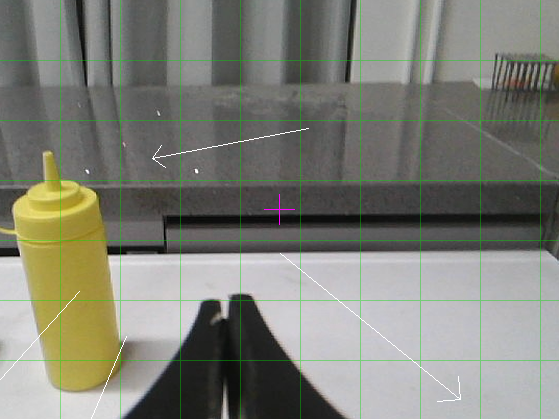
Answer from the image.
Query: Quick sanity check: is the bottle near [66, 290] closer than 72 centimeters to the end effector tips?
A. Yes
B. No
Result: A. Yes
